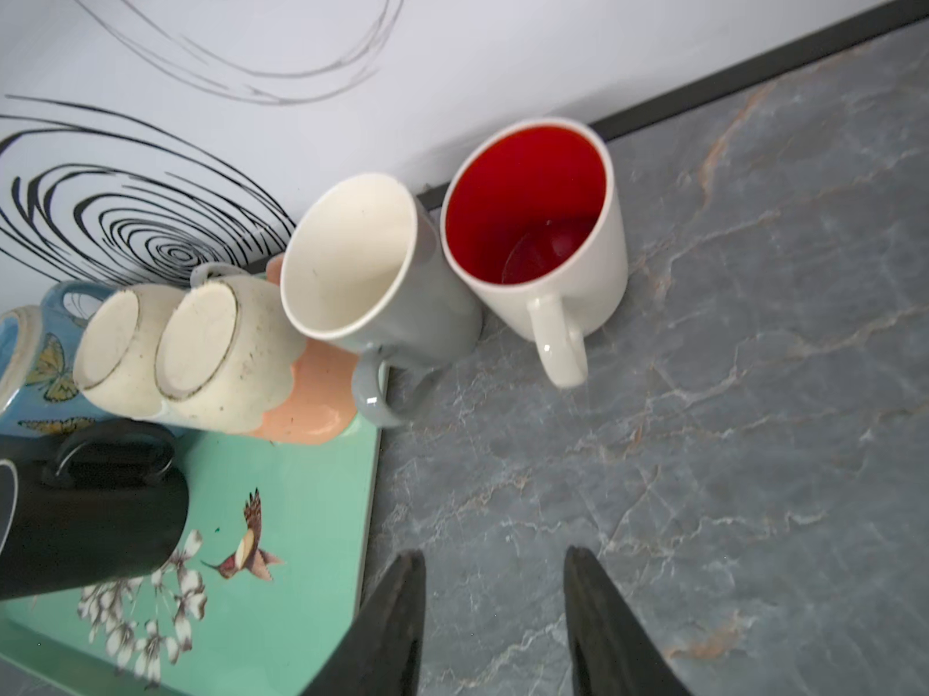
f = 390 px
If this photo were mirrored top-to-bottom, would the mug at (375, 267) appear on the right or left of the handle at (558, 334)? left
A curtain drawn across the picture starting from the left side would cover which first, the handle or the mug? the mug
Which side of the photo is the green tray at (267, 634) on, right or left? left
